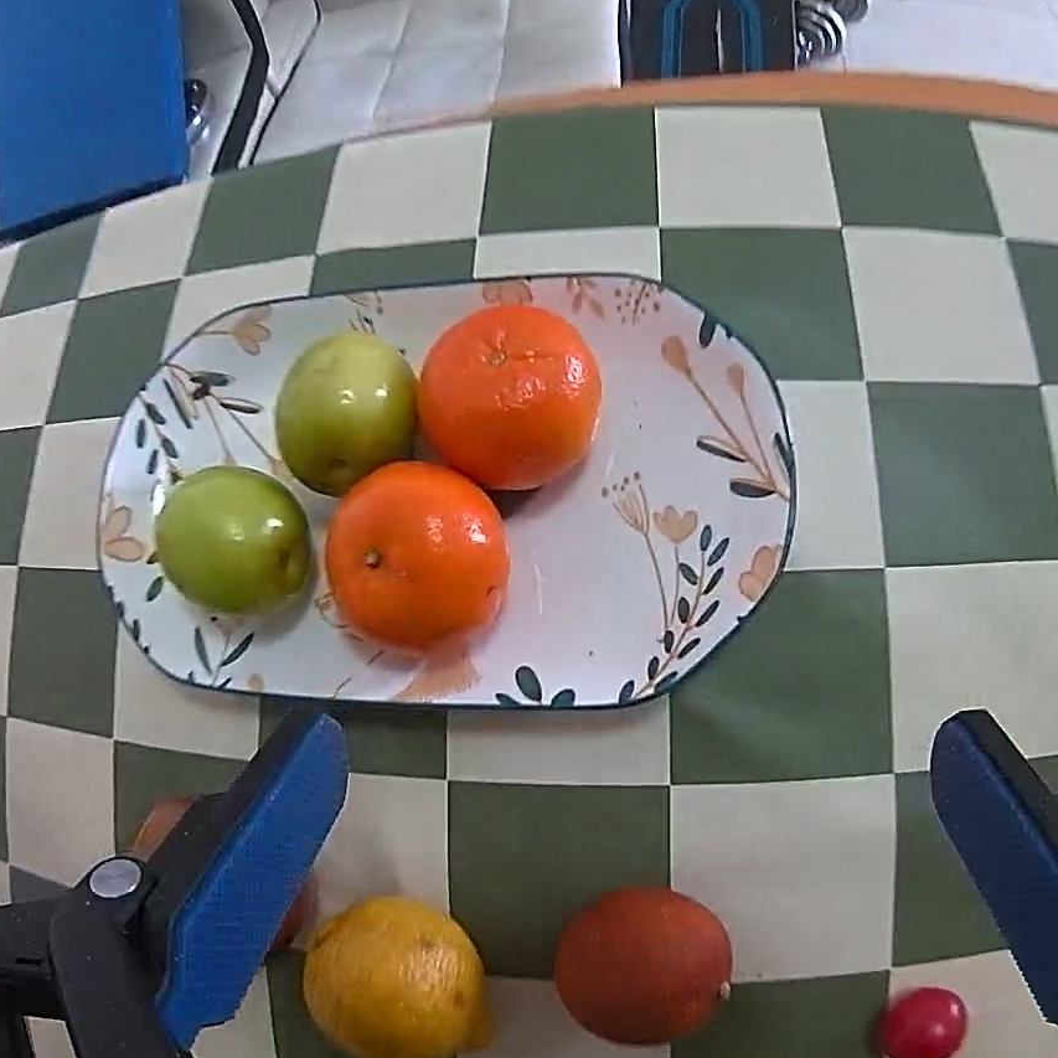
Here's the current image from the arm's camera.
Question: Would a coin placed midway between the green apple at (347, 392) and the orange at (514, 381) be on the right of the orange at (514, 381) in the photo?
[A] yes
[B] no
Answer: [B] no

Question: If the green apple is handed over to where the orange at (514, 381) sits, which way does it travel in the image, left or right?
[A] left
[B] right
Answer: [B] right

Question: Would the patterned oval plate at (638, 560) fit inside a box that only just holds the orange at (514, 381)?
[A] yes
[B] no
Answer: [B] no

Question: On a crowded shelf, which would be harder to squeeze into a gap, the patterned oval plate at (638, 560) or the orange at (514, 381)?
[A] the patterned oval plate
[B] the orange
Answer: [A] the patterned oval plate

